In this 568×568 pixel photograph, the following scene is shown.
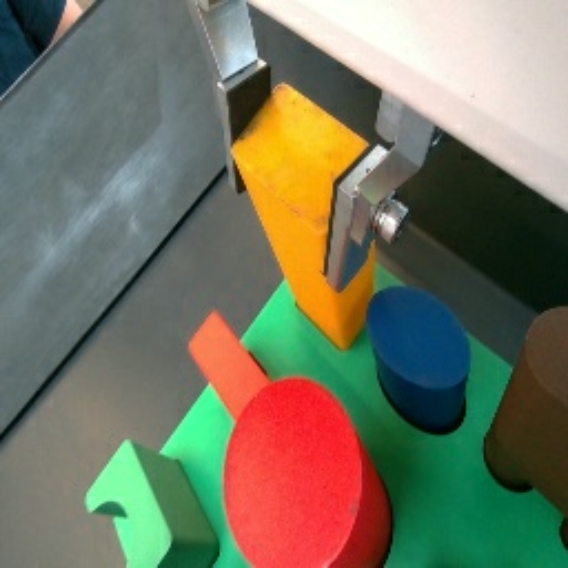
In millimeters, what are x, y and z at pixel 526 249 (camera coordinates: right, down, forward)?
(171, -18, 236)

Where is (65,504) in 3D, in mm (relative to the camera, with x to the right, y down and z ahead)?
(-203, 159, 328)

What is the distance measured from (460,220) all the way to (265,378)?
0.607 ft

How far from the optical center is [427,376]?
16.4cm

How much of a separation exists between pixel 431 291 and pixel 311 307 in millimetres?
128

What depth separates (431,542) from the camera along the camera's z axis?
0.18 meters

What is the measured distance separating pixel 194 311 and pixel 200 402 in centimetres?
12.5

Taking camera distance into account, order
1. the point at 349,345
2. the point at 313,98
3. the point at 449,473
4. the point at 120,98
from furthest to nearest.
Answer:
the point at 120,98, the point at 313,98, the point at 349,345, the point at 449,473

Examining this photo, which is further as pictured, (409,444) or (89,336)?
(89,336)

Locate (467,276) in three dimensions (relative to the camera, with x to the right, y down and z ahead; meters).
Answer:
(0.152, -0.005, 0.276)

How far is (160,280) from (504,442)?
34.7cm

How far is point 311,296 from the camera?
0.616 feet

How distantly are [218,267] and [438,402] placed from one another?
0.26 meters

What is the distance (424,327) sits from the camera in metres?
0.18

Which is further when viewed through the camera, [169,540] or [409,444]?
[409,444]

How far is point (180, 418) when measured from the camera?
31.9 centimetres

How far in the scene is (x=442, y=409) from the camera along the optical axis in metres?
0.18

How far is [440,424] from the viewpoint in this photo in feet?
0.64

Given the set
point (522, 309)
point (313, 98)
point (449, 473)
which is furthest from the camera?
point (313, 98)

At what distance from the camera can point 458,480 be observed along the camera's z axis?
187 mm

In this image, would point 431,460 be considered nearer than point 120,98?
Yes

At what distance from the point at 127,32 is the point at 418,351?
0.43 m

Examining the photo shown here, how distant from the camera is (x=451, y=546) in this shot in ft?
0.59
